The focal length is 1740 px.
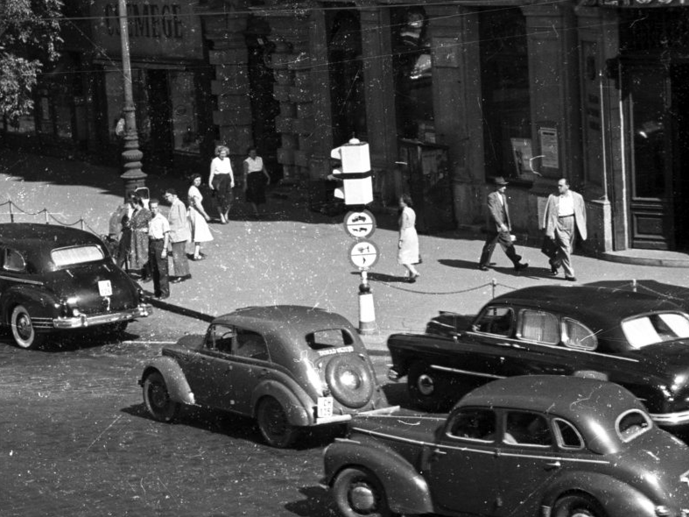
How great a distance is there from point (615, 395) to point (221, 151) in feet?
71.5

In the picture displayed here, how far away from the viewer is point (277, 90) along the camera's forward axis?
1577 inches

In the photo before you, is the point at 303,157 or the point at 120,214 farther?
the point at 303,157

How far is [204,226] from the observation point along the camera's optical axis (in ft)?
106

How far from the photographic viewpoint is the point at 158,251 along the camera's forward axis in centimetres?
2909

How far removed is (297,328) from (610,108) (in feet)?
38.0

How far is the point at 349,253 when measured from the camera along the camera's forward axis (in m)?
29.9

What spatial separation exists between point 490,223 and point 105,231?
8.90 m

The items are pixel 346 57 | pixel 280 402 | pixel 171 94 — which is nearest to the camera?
pixel 280 402

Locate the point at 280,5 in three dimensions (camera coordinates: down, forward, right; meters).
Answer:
(-5.64, 38.95, -1.43)

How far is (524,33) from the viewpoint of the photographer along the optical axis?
105 ft

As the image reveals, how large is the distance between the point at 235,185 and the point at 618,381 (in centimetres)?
2318

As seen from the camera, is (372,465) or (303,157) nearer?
(372,465)

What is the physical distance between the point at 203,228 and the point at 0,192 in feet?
40.2

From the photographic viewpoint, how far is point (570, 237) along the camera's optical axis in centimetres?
2829

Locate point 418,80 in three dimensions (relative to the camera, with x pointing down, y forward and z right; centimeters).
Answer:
(-357, 3506, 148)

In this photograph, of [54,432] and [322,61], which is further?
[322,61]

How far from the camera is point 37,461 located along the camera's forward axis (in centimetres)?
1957

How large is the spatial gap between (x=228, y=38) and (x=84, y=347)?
661 inches

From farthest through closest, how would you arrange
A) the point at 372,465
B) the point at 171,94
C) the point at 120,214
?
the point at 171,94 → the point at 120,214 → the point at 372,465

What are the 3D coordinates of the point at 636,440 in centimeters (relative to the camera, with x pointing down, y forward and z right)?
(160, 1547, 257)

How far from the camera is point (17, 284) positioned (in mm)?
25943

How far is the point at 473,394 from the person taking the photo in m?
16.2
